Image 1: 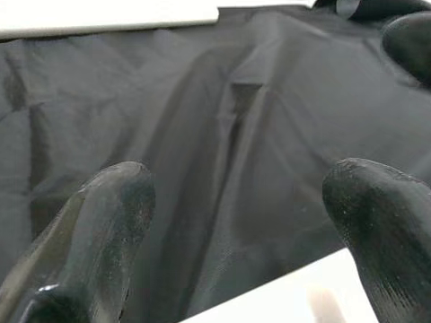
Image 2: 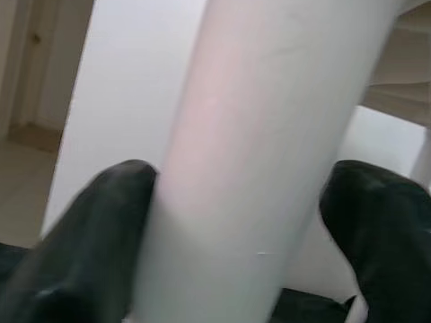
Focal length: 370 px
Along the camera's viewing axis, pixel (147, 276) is 0.079 m out.
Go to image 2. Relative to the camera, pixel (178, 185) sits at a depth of 0.074 m.
